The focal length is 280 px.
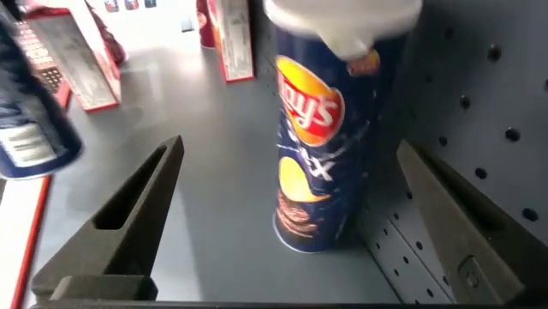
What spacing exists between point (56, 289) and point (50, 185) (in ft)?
1.110

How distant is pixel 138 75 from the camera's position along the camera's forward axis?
1.576 feet

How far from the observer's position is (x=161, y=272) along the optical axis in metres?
0.258

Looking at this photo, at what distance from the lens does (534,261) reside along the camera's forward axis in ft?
0.221

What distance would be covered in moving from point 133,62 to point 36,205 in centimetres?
30.5

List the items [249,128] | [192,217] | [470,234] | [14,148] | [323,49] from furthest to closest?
[249,128] → [192,217] → [14,148] → [323,49] → [470,234]

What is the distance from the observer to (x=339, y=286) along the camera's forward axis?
25.1 centimetres

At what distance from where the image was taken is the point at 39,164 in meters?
0.244

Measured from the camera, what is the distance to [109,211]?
81 millimetres

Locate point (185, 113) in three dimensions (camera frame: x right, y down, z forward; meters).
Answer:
(-0.129, -0.059, 0.412)

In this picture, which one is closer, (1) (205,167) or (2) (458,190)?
(2) (458,190)

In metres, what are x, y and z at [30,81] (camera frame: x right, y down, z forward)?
(-0.191, -0.057, 0.218)

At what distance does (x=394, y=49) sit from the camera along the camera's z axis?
125mm

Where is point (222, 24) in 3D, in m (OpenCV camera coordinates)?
(-0.071, -0.181, 0.389)

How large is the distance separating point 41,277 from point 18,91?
0.219 metres

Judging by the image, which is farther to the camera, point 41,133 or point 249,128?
point 249,128

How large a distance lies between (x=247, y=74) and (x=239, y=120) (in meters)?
0.095

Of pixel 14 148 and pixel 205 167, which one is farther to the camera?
pixel 205 167

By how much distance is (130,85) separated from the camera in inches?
18.06

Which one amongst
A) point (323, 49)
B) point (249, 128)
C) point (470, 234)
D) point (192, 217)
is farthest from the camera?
point (249, 128)

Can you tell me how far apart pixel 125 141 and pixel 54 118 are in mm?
133

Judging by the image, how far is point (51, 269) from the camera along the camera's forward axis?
2.54 inches

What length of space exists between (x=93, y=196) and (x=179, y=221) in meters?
0.107
